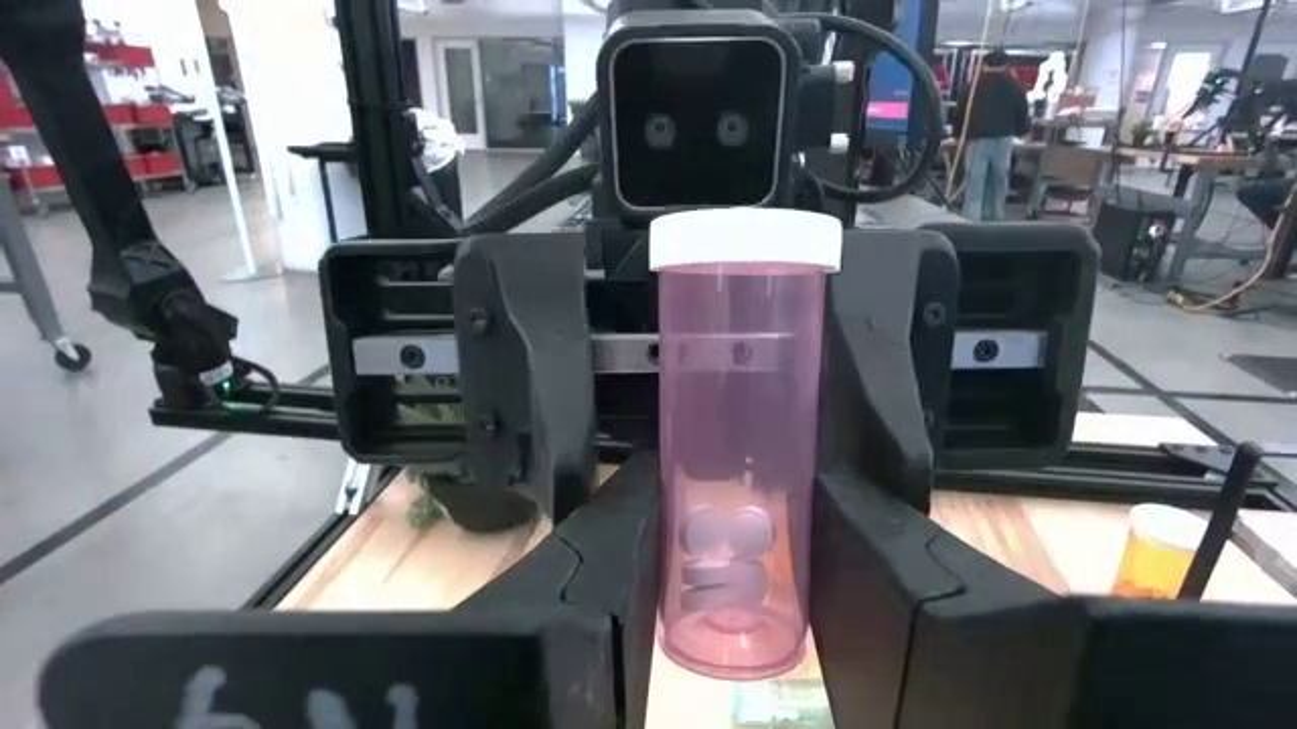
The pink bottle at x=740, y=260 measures 2.1 cm across.
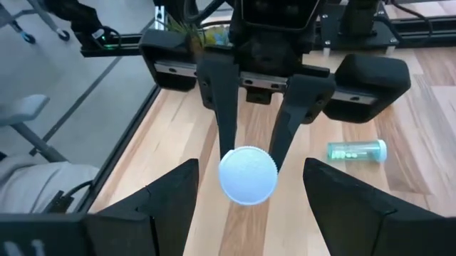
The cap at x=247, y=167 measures 2.6 cm across.
